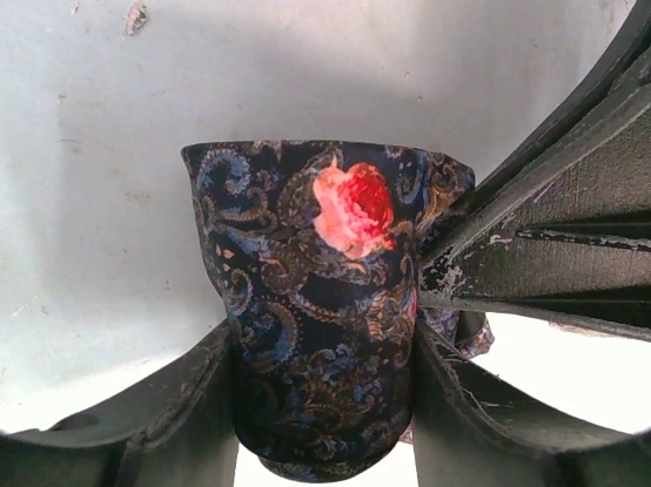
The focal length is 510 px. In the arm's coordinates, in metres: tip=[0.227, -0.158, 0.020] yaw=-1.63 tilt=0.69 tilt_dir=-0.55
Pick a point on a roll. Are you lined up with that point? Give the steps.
Roll: pixel (323, 303)
Where the gripper would land, going straight down: (329, 328)
Error right in the image ≈ -0.015 m
Error up in the image ≈ 0.024 m
Image right, in the arm's axes = (cos(yaw), sin(yaw)) = (cos(-1.63), sin(-1.63)) = (-0.059, -0.998)
Image up, in the arm's axes = (-sin(yaw), cos(yaw)) = (0.998, -0.059)
Move = error right × image right + error up × image up = -0.015 × (-0.059, -0.998) + 0.024 × (0.998, -0.059) = (0.025, 0.014) m
Goal = tip + move = (0.227, -0.158) + (0.025, 0.014) = (0.252, -0.144) m
Length of the move = √(0.025² + 0.014²) = 0.029 m
Lined up (within 0.02 m)? 0.029 ≥ 0.02, so no
